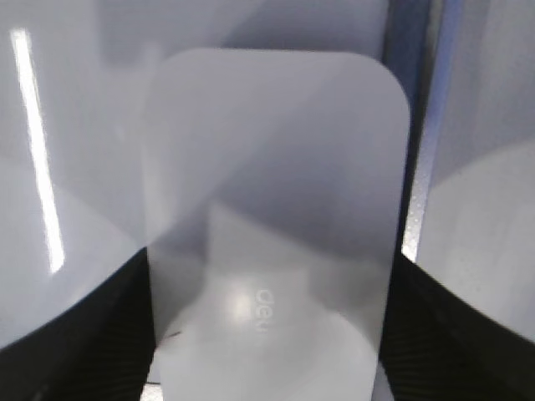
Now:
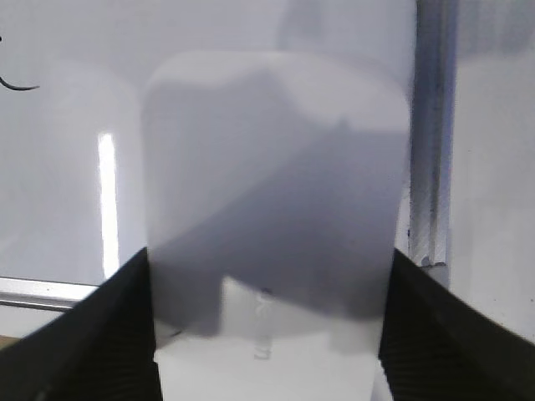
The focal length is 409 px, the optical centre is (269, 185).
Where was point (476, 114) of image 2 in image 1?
[468, 117]
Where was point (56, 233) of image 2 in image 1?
out of view
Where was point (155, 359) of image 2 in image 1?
moved
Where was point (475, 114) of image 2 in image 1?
[467, 115]
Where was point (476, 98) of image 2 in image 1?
[472, 91]
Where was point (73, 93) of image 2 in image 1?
out of view
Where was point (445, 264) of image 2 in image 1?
hidden
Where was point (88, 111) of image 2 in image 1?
out of view
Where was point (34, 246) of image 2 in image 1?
out of view
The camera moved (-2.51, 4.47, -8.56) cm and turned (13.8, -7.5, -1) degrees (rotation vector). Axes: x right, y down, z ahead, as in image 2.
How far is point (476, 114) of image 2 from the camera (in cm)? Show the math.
In image 1: (468, 117)
Lens distortion: small
Corrected for the turn = (468, 117) rotated by (-13.8, 7.5, 1) degrees = (537, 219)
Disparity in y = 219 − 114 = 105 px
Pixels from centre = 219 − 185 = 34 px
Depth = (focal length × move down − pixels from centre × move ahead) / disparity = (409 × 4.47 − 34 × (-8.56)) / 105 = (1828.23 − (-291.04)) / 105 = 2119.27 / 105 = 20.2 cm
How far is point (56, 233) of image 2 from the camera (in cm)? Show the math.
In image 1: out of view, so can't triangulate
Depth by eye ≈ 26.2 cm
